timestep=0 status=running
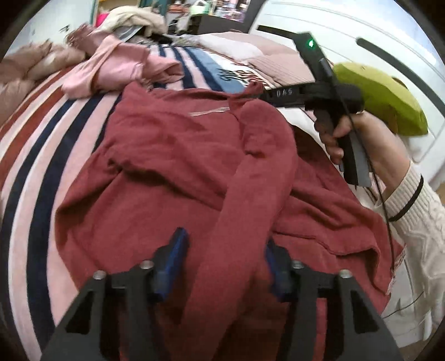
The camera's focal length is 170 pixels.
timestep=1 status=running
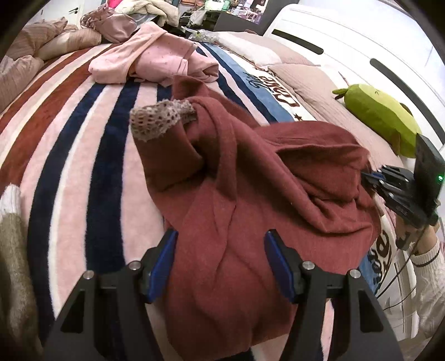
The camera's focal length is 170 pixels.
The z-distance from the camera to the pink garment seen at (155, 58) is 22.2 cm.
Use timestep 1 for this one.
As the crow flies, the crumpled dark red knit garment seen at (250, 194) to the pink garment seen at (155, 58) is 29.0 cm.
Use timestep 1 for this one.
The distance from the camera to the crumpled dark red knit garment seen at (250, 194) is 12.6 cm.
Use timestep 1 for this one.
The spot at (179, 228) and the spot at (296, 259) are 7.6 cm apart.
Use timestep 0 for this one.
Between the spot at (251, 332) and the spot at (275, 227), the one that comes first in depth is the spot at (251, 332).
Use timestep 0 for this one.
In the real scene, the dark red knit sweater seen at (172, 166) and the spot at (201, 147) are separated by 3.2 cm, point to point.
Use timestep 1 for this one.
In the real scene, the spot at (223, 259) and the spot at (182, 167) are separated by 6.7 cm, point to point.
